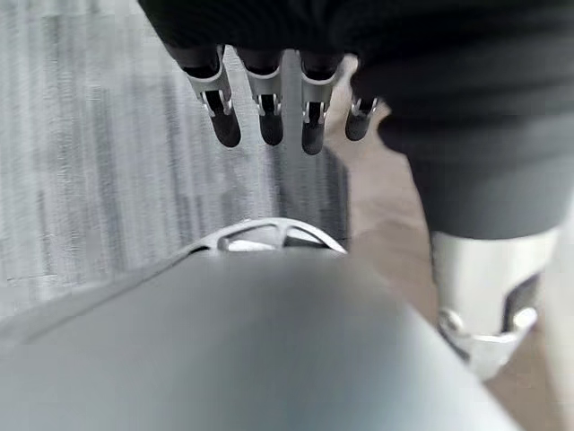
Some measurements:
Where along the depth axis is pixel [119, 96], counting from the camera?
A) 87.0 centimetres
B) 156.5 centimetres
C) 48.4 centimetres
C)
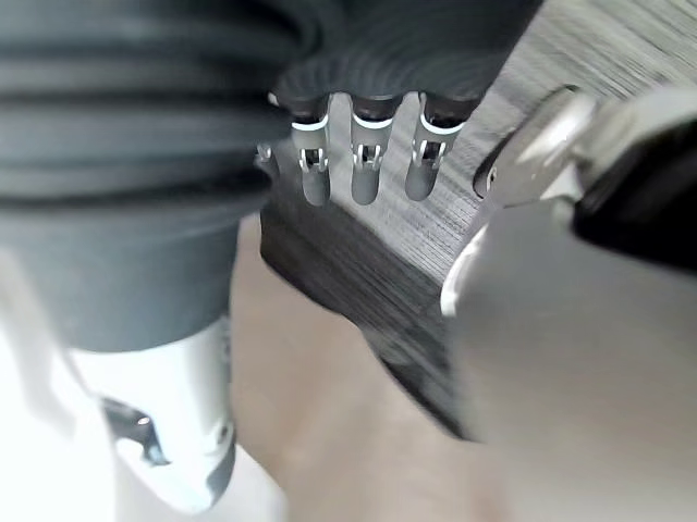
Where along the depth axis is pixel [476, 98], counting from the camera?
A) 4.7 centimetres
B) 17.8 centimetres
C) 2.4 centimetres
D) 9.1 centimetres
D)
